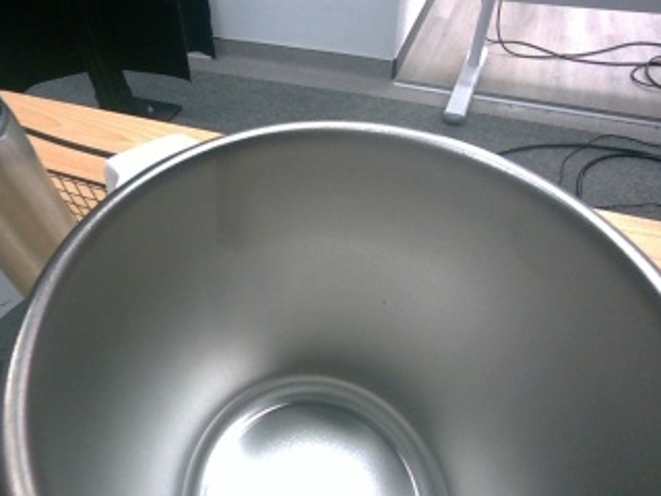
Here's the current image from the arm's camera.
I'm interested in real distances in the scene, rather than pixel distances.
Going straight from the spot at pixel (5, 242) to the spot at pixel (259, 69) covers 177 cm.
The spot at pixel (519, 32) sits 196 cm from the camera.
Measured from the camera, the spot at pixel (5, 242) is 18 cm away.
The spot at pixel (224, 83) sits 172 cm from the camera.
The spot at pixel (259, 69) sits 179 cm from the camera.
